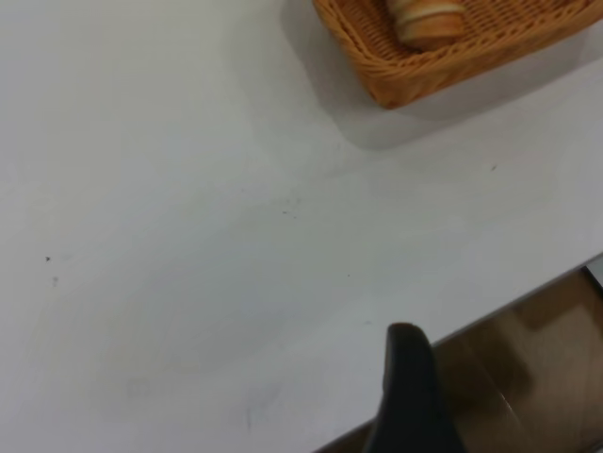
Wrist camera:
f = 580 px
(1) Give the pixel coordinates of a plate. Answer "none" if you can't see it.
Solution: none
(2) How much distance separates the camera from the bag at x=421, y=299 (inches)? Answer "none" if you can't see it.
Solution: none
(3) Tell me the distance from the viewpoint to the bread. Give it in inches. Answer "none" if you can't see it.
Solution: From the lens, the bread is about 19.7 inches away.
